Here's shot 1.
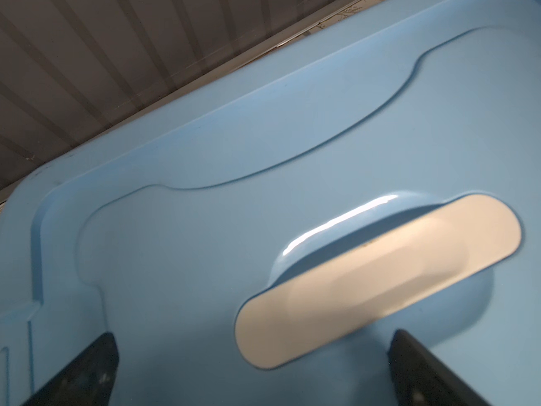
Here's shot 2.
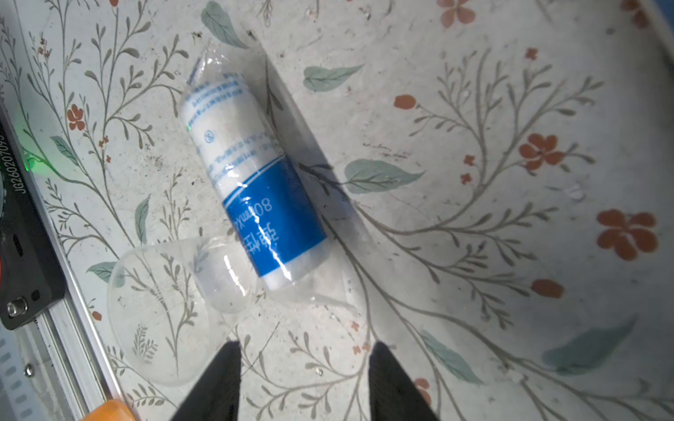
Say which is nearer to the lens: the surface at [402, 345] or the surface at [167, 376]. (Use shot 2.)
surface at [402, 345]
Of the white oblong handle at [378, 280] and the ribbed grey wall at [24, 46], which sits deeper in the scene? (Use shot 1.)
ribbed grey wall
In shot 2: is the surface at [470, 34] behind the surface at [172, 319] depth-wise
no
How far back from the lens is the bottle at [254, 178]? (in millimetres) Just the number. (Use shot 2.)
111
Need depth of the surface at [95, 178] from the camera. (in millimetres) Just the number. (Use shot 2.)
171
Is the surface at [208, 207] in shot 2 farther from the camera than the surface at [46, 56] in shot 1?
no
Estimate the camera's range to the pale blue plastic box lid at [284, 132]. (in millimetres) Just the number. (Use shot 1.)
141
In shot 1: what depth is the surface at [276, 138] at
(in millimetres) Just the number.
140
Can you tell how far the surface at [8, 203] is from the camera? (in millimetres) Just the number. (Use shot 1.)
141
